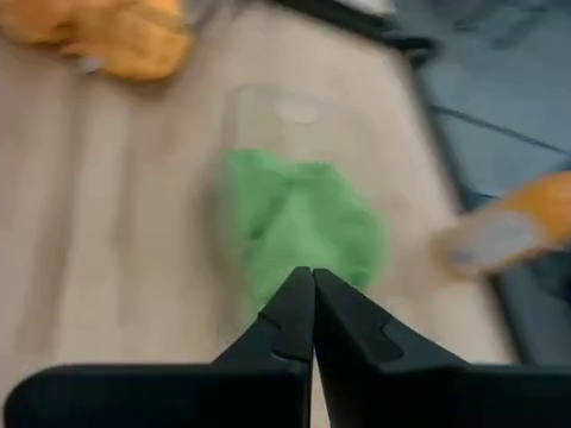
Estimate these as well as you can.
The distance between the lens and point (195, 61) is 20.1 in.
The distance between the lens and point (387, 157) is 24.0 in.
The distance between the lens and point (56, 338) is 11.6 in.
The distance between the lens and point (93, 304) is 12.5 in.
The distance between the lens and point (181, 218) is 15.5 in.
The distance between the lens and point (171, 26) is 16.4 in.
